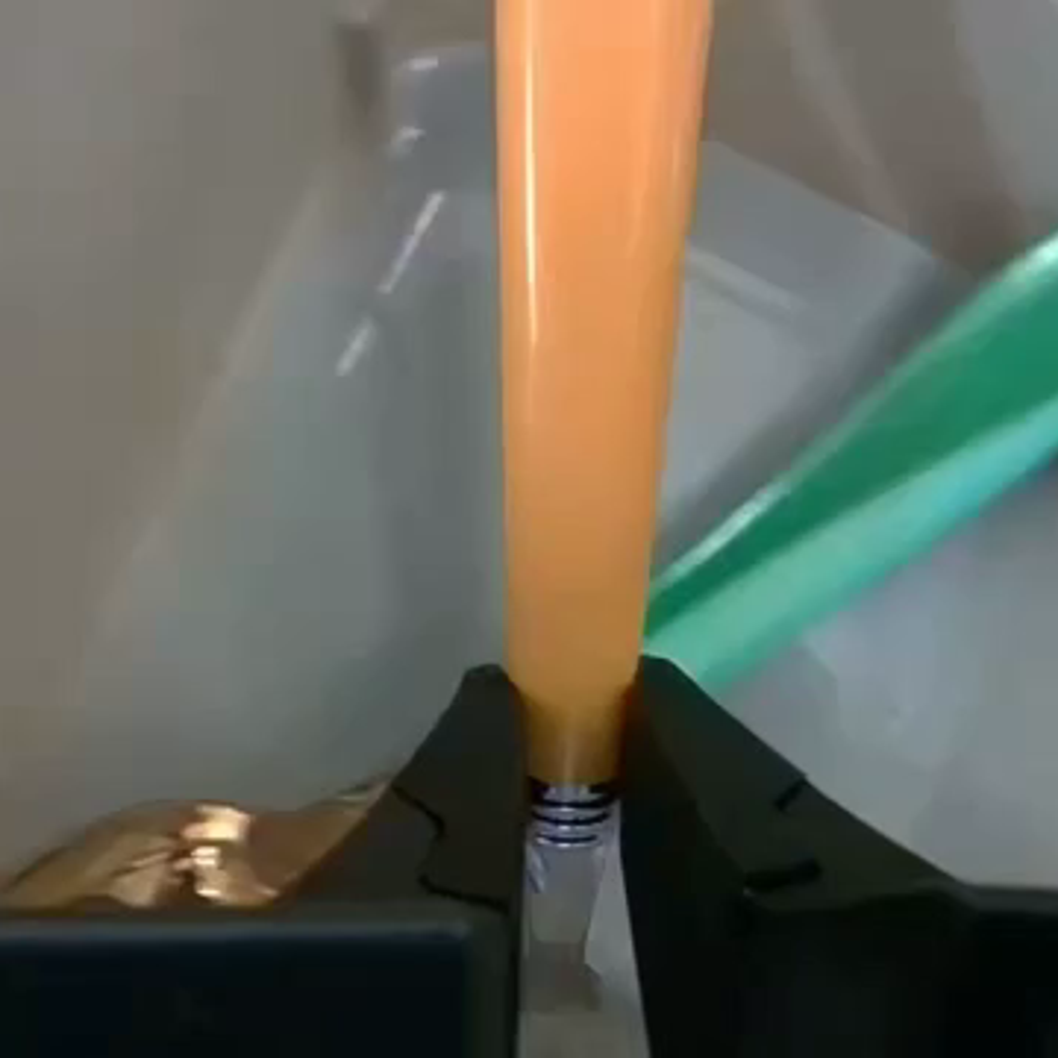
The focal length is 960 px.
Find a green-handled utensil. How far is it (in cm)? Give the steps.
Position in the image: (1033, 365)
Endpoints: (864, 401), (962, 518)
Size in pixels = sqrt((962 - 864)^2 + (518 - 401)^2) = 153 px
True size ≈ 2.2 cm
Depth = focal length * true size / size in pixels = 960 * 2.2 / 153 = 13.8 cm
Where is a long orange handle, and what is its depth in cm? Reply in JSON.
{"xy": [595, 57], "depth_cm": 6.9}
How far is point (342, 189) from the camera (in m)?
0.138
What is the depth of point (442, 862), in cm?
6.3
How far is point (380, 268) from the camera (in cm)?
13.7
